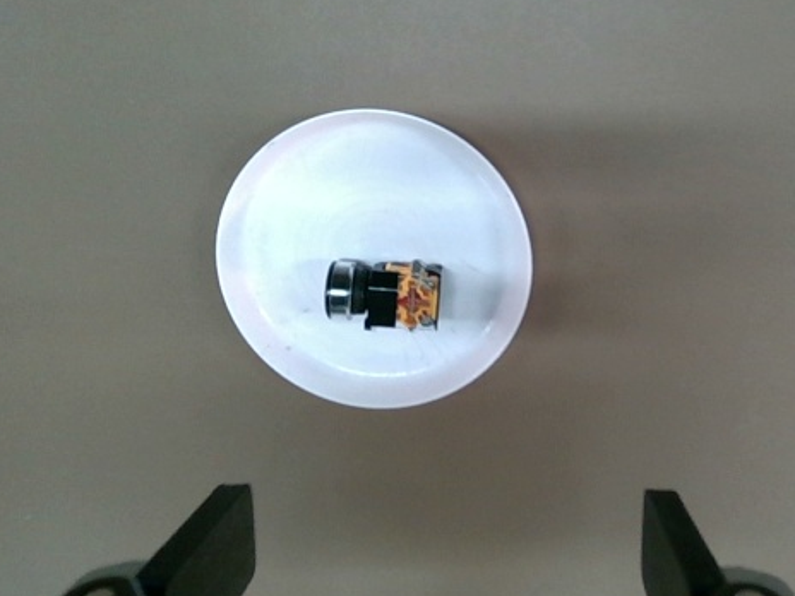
please estimate depth for the plate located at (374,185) The plate sits about 15.5 inches away.
Align with the plate: left or right? From what I can see, left.
Would the jaws have to travel up or down in the wrist-cam image to be aimed directly at the plate? The gripper should go up.
